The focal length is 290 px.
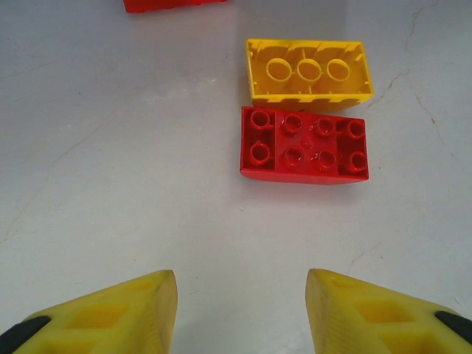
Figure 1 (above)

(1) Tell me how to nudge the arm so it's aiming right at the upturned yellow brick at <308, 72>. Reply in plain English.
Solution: The alignment correction needed for the upturned yellow brick at <308, 72> in the tool frame is 3.5 centimetres right and 5.6 centimetres up.
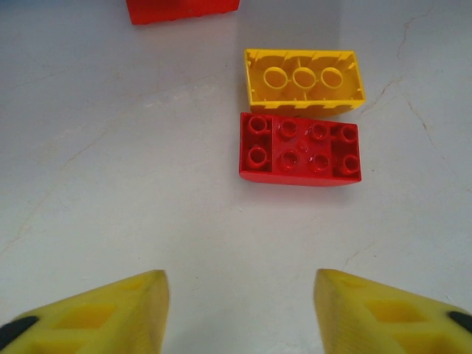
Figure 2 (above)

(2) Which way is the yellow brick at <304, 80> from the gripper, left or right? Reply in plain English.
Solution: From the hand's current position, the yellow brick at <304, 80> is to the right.
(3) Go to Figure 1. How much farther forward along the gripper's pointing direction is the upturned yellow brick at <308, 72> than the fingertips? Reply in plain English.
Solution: The remaining forward travel before the fingers are even with the upturned yellow brick at <308, 72> is 8.6 centimetres.
